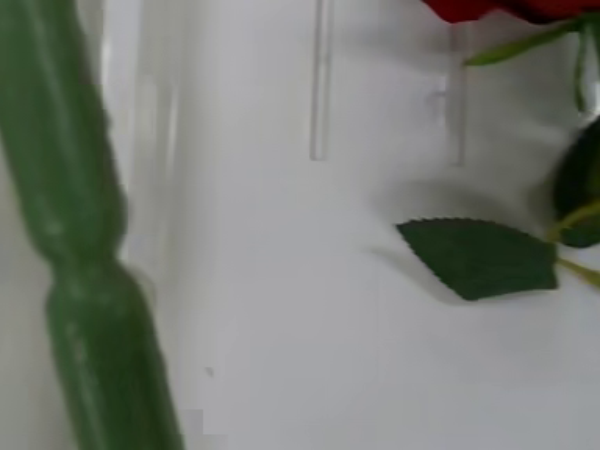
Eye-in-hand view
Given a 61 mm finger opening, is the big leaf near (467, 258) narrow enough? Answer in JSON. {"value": true}
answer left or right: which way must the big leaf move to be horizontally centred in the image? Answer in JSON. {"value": "left"}
